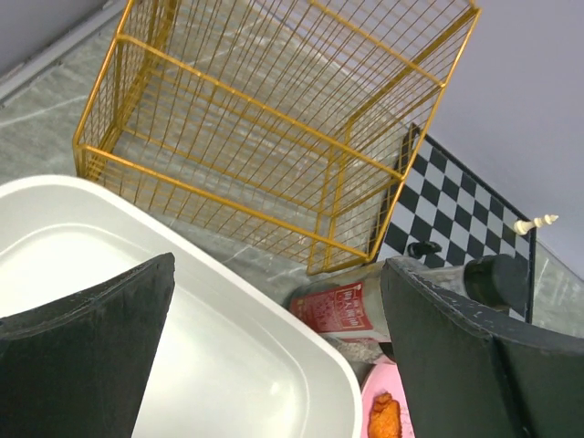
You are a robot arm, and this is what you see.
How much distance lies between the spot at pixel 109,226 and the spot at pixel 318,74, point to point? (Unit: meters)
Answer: Looks like 0.373 m.
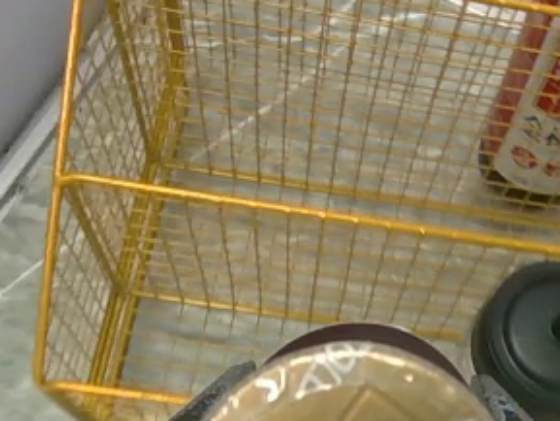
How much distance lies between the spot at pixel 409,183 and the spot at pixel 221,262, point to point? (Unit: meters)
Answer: Looks like 0.126 m.
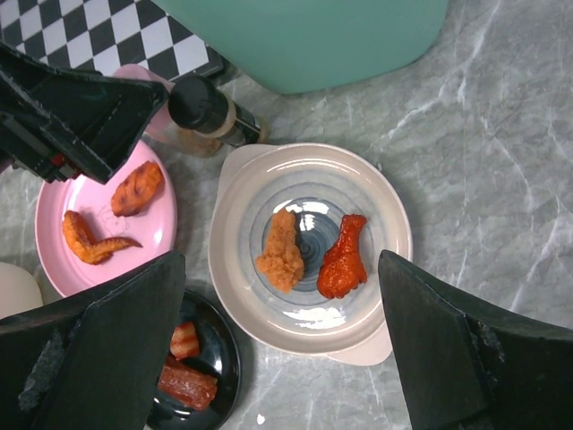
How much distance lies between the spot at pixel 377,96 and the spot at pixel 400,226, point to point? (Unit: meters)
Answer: Looks like 0.121 m.
